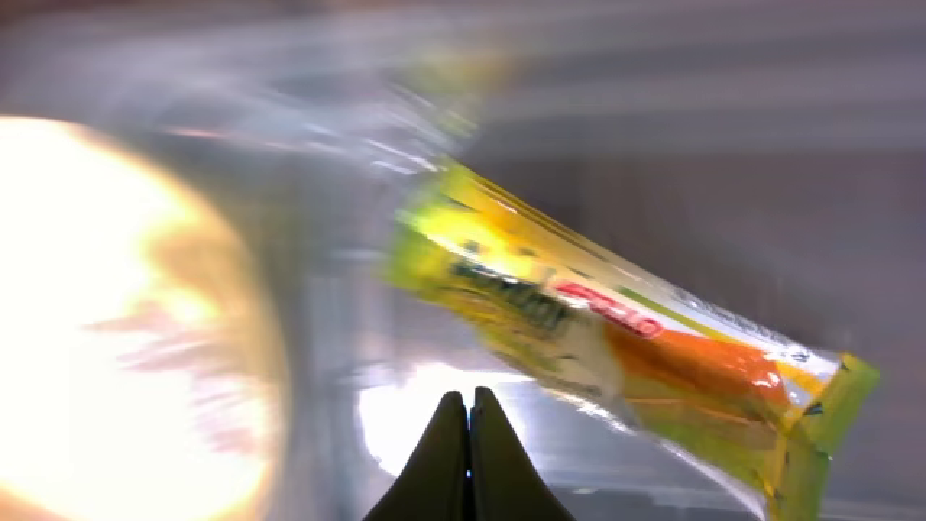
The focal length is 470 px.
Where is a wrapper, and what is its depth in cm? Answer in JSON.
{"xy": [689, 375], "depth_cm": 15.0}
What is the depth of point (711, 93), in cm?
14.4
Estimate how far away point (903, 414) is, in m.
0.141
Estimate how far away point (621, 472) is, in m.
0.159
